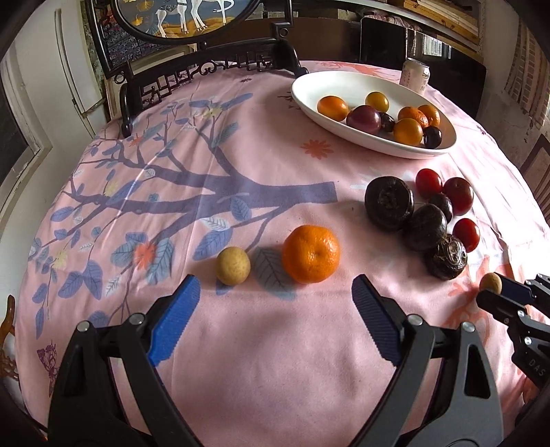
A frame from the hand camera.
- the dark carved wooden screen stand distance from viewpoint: 340 mm
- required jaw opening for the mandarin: 37 mm
